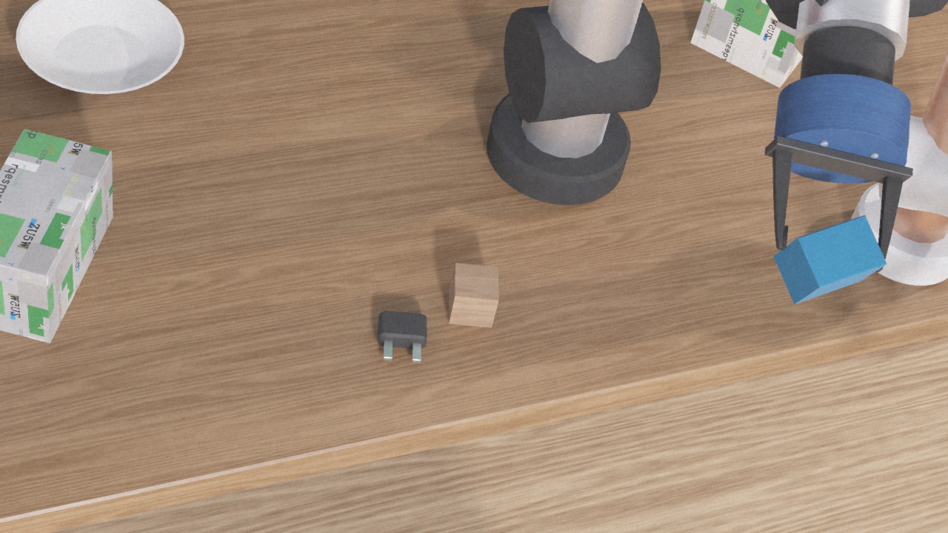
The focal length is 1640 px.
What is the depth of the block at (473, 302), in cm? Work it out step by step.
True size: about 4.7 cm
Endpoints: (471, 325), (477, 265)
Size in the image = sqrt((477 - 471)^2 + (325 - 265)^2) = 60 px
Depth = focal length * true size / size in the image = 1640 * 4.7 / 60 = 128.5 cm
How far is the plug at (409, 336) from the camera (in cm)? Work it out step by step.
True size: about 3.8 cm
Endpoints: (378, 335), (427, 338)
Size in the image = sqrt((427 - 378)^2 + (338 - 335)^2) = 49 px
Depth = focal length * true size / size in the image = 1640 * 3.8 / 49 = 127.2 cm
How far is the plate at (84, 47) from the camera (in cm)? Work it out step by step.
True size: about 13.9 cm
Endpoints: (17, 47), (183, 47)
Size in the image = 183 - 17 = 166 px
Depth = focal length * true size / size in the image = 1640 * 13.9 / 166 = 137.3 cm
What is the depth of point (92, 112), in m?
1.384
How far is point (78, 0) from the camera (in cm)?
144.7
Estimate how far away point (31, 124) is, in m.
1.364
